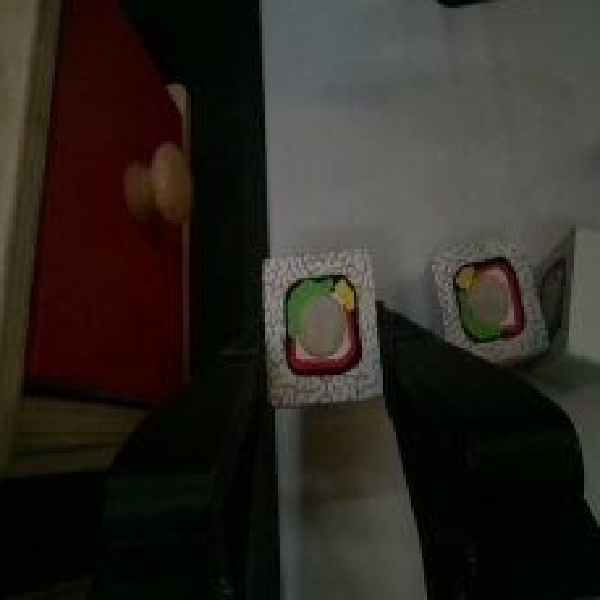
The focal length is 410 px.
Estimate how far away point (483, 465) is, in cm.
7.3
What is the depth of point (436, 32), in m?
0.214
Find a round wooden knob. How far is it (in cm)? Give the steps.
Location: (163, 189)
Opposite edges: (124, 184), (192, 184)
Span in pixels = 192 - 124 = 68 px
True span: about 2.3 cm
Depth = focal length * true span / span in pixels = 410 * 2.3 / 68 = 13.9 cm
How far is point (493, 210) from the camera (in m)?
0.189
